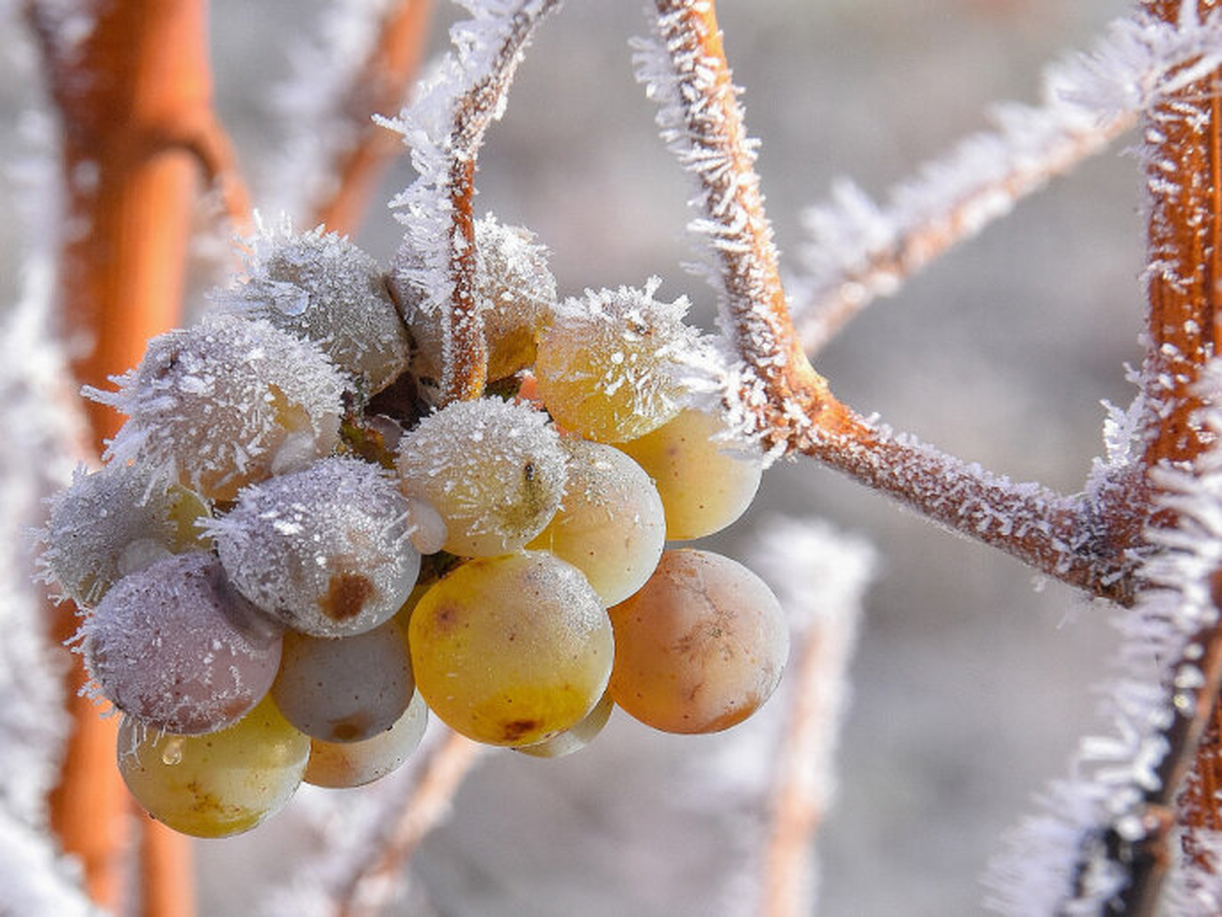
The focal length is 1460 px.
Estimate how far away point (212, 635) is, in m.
0.097
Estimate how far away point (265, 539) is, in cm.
9.6
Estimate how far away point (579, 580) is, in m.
0.104
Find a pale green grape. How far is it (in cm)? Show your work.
Position in the image: (512, 647)
Edges: (412, 660), (611, 638)
Size in the image = √((611 − 412)² + (660 − 638)²) = 200 px
True size ≈ 1.4 cm
Distance from the camera = focal length × true size ÷ size in the image = 1460 × 1.4 ÷ 200 = 10.2 cm
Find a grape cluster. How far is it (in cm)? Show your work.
Position in the image: (400, 532)
Edges: (54, 580), (757, 484)
Size in the image = √((757 − 54)² + (580 − 484)²) = 710 px
True size ≈ 5.0 cm
Distance from the camera = focal length × true size ÷ size in the image = 1460 × 5.0 ÷ 710 = 10.3 cm
